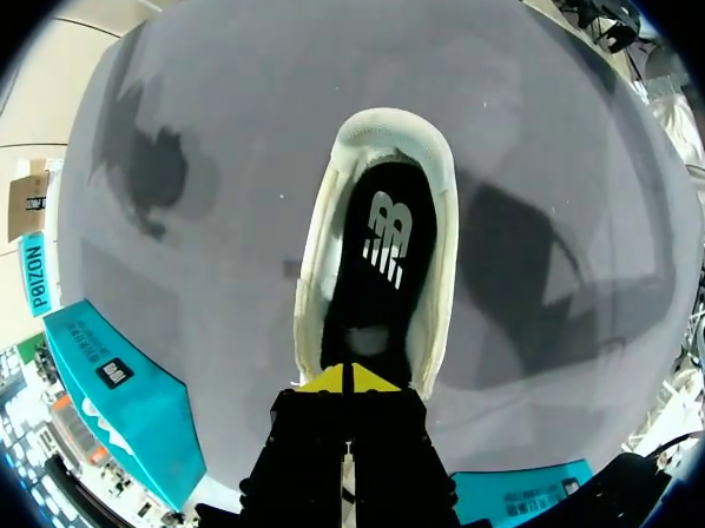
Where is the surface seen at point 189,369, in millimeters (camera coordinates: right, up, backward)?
(-221, -142, -263)

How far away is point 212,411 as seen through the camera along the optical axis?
27.3 centimetres

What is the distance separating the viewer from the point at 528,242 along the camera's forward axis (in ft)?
0.590

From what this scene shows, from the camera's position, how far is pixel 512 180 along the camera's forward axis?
173 millimetres

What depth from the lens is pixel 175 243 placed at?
23.1 cm

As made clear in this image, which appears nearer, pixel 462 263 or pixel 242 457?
pixel 462 263

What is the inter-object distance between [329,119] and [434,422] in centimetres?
31.9

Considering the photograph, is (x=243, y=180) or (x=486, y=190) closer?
(x=486, y=190)

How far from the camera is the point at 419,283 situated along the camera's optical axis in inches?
6.16

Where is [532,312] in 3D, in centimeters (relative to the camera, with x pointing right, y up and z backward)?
(17.1, -4.5, -18.9)

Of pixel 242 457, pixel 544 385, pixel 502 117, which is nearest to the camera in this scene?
pixel 502 117

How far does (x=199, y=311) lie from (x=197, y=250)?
70 mm

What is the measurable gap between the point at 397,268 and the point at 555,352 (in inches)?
8.48

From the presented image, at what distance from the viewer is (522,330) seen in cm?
19.3

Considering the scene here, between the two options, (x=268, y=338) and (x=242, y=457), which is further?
(x=242, y=457)

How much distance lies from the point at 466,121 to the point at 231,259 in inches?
9.79

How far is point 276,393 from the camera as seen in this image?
0.244 metres

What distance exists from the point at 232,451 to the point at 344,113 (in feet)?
1.606

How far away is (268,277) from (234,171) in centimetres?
10.7

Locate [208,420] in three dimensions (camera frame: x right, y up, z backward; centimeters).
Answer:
(-22.2, -24.0, -28.1)

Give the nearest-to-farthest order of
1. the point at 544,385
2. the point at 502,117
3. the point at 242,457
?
the point at 502,117
the point at 544,385
the point at 242,457

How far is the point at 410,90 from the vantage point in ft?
0.565

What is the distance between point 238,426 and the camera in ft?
0.882
